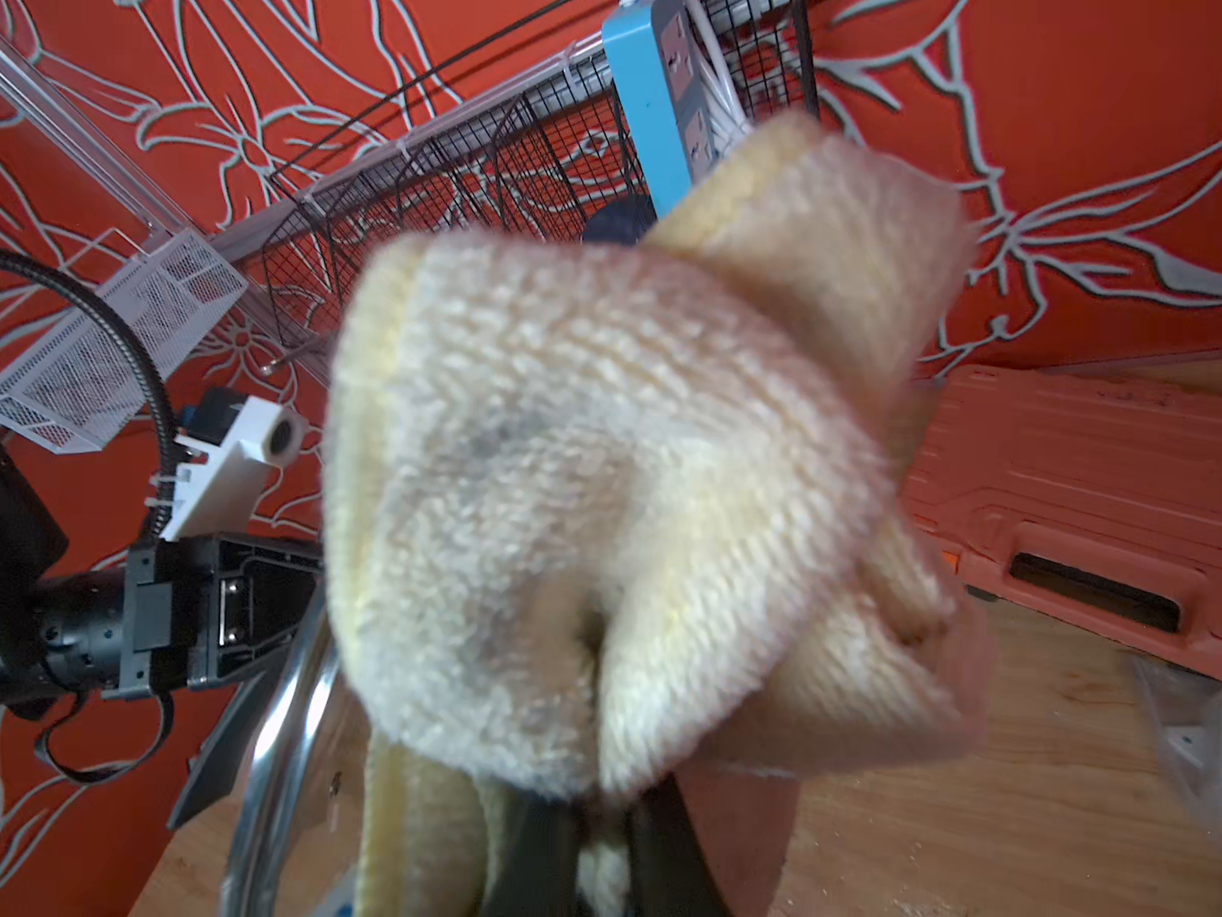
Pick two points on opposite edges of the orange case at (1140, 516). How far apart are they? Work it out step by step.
Physical span ≈ 19.1 cm
Endpoints: (1119, 641), (1163, 383)
Span in pixels = √((1163 - 1119)² + (641 - 383)²) = 262 px
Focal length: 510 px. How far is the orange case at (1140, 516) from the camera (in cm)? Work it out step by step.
Depth = focal length · physical span / span in pixels = 510 · 19.1 / 262 = 37.2 cm
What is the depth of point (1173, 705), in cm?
33.3
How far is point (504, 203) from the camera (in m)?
0.55
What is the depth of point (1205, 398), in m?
0.38
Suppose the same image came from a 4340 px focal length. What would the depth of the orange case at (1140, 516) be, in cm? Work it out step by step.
Depth = focal length · physical span / span in pixels = 4340 · 19.1 / 262 = 316.4 cm
